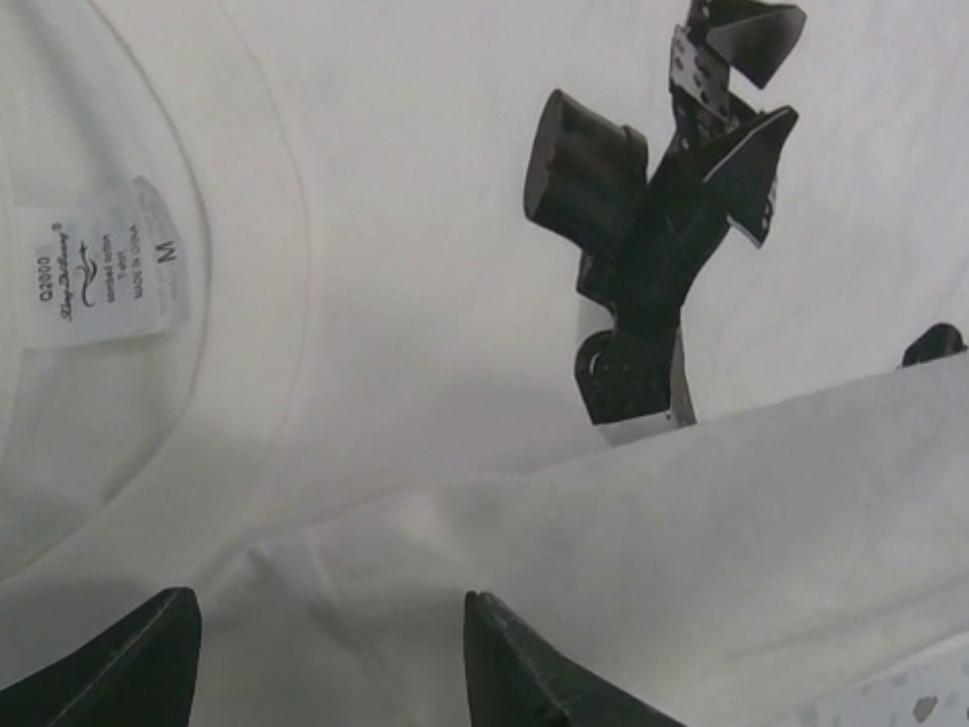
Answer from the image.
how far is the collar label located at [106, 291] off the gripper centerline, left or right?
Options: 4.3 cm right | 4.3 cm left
4.3 cm left
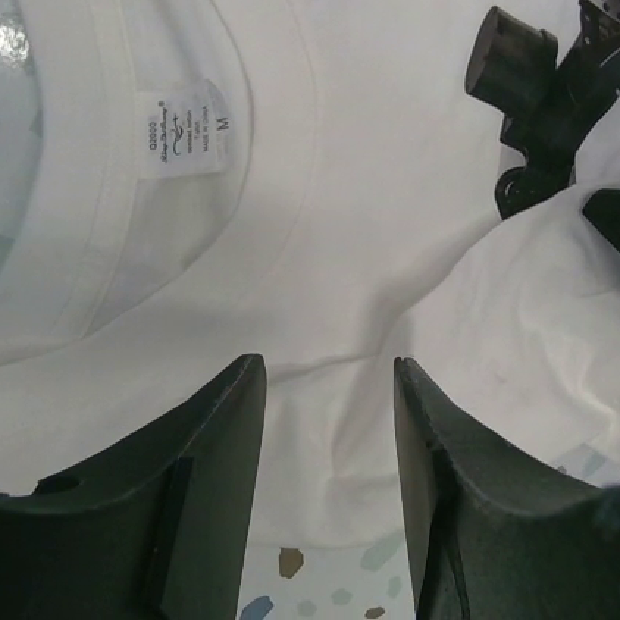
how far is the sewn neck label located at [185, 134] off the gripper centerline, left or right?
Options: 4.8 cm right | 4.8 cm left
4.8 cm left
